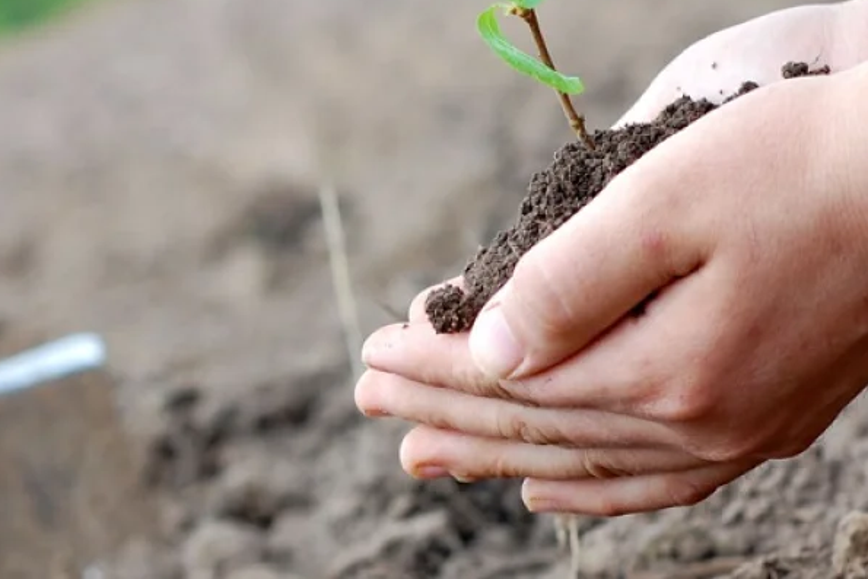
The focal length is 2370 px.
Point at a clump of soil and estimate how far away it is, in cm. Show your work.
Position in the image: (571, 197)
Opposite edges: (428, 309), (806, 61)
Span in the image = sqrt((806 - 428)^2 + (309 - 61)^2) = 452 px
Actual span ≈ 11.8 cm
Distance = focal length * actual span / span in the image = 2370 * 11.8 / 452 = 61.9 cm
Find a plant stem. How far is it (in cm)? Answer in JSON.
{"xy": [534, 26], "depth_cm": 61.9}
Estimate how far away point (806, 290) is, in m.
0.550
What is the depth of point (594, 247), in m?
0.553
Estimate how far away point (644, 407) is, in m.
0.565
